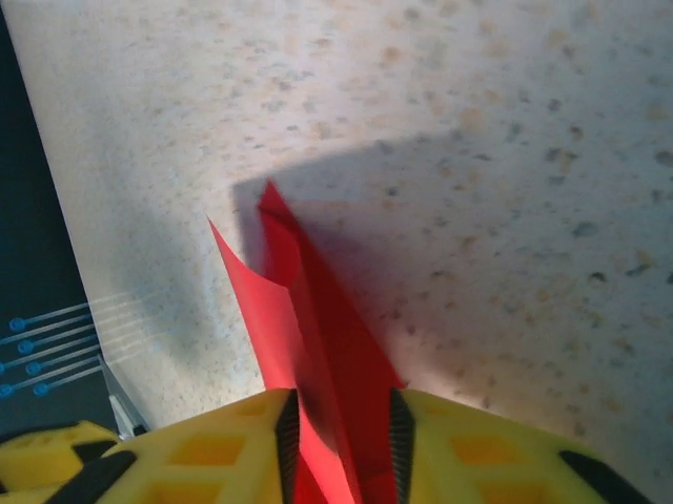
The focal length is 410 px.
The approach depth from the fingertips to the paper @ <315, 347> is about 2.8 cm.
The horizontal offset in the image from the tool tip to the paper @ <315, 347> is 0.8 cm left.
